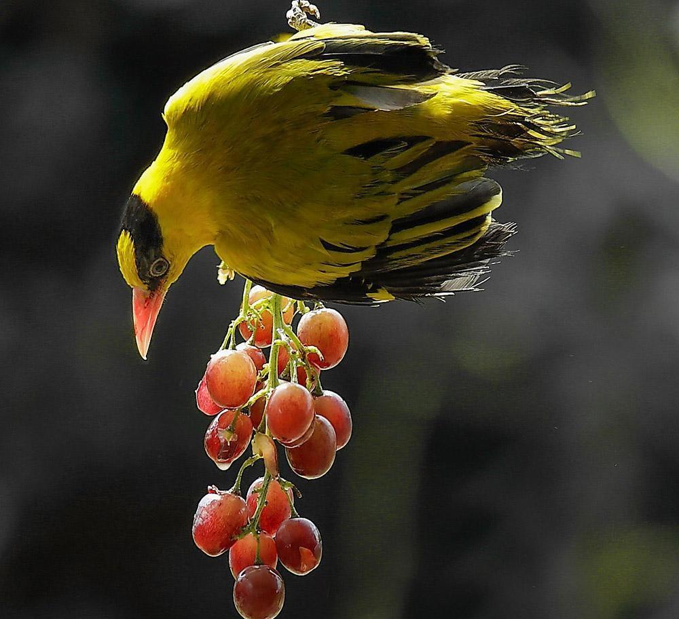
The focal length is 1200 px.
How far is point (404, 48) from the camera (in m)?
0.466
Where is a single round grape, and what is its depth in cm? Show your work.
Pixel: (314, 451)
Opposite edges: (299, 476), (331, 424)
Size in the image = √((331 − 299)² + (476 − 424)²) = 61 px
Actual size ≈ 2.4 cm
Depth = focal length × actual size / size in the image = 1200 × 2.4 / 61 = 47.2 cm
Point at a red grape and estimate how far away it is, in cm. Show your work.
Pixel: (218, 521)
Opposite edges: (206, 554), (230, 492)
Size in the image = √((230 − 206)² + (554 − 492)²) = 66 px
Actual size ≈ 2.6 cm
Depth = focal length × actual size / size in the image = 1200 × 2.6 / 66 = 47.3 cm
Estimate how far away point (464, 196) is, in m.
0.482
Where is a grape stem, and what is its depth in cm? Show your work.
Pixel: (272, 383)
Opposite edges: (258, 562), (276, 295)
Size in the image = √((276 − 258)² + (562 − 295)²) = 268 px
Actual size ≈ 10.5 cm
Depth = focal length × actual size / size in the image = 1200 × 10.5 / 268 = 47.0 cm
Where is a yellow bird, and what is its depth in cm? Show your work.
Pixel: (334, 168)
Opposite edges: (123, 216), (592, 94)
Size in the image = √((592 − 123)² + (216 − 94)²) = 485 px
Actual size ≈ 18.9 cm
Depth = focal length × actual size / size in the image = 1200 × 18.9 / 485 = 46.8 cm
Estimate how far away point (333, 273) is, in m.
0.477
